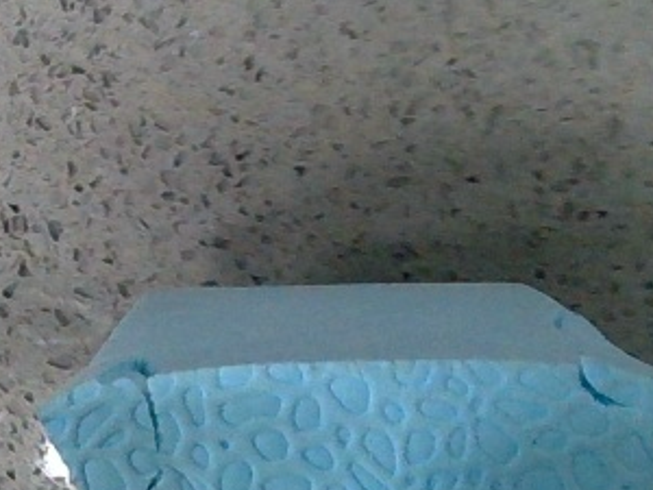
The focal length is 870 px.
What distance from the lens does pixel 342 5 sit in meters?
0.148

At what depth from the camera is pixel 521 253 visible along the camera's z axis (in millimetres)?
149

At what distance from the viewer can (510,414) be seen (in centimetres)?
7.8

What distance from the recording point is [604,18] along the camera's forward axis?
14.6 cm

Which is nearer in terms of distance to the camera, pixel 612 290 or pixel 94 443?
pixel 94 443

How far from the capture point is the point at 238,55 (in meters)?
0.149

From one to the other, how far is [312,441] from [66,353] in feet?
0.290

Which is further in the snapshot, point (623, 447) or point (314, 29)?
point (314, 29)

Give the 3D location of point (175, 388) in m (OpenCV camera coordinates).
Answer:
(-0.013, 0.013, 0.076)

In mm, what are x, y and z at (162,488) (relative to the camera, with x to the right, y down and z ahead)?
(-15, 22, 77)

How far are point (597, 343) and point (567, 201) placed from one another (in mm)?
66

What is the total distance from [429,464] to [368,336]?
0.014m

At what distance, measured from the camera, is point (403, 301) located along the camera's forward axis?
101 mm

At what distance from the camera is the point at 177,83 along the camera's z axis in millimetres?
150

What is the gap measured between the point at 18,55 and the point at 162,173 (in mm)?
34

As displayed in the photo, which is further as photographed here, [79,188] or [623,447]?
[79,188]

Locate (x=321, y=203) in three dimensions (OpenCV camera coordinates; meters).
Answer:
(-0.001, -0.007, 0.150)

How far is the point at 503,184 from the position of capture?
5.84 inches

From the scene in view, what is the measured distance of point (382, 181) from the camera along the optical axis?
5.87 inches

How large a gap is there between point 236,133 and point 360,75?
2.3cm
